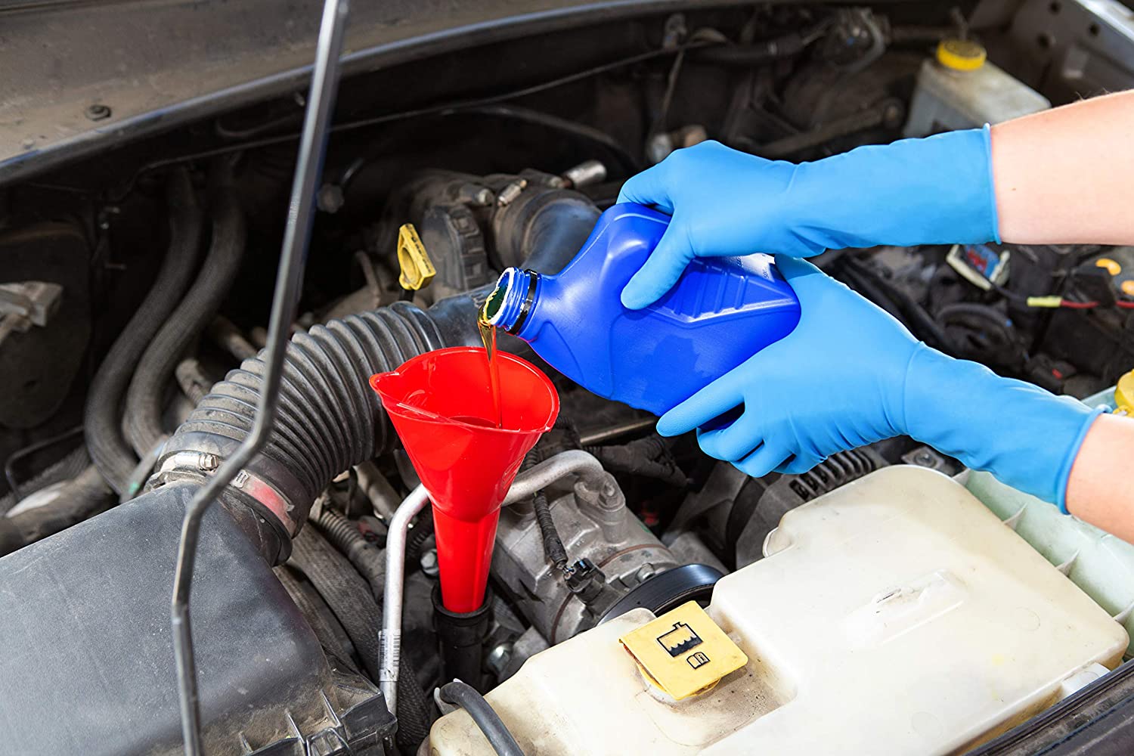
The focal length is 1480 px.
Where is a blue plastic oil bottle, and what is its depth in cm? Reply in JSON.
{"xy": [653, 333], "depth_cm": 97.3}
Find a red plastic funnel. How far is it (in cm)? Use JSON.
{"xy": [465, 449], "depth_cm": 89.4}
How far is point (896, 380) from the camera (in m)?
0.963
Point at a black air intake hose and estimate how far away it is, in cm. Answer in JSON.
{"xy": [342, 379], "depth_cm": 104.2}
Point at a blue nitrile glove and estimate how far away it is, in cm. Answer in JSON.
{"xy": [879, 398], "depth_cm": 97.3}
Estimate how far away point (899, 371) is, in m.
0.963
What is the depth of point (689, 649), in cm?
92.5
